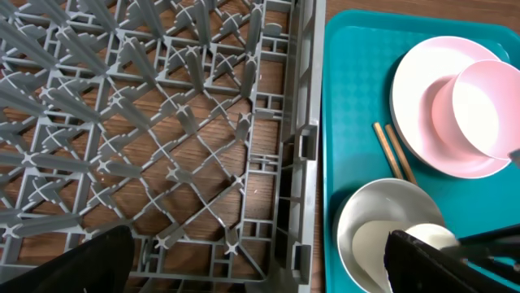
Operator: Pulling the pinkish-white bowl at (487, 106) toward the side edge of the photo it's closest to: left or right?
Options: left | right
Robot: right
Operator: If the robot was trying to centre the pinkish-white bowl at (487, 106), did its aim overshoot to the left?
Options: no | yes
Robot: yes
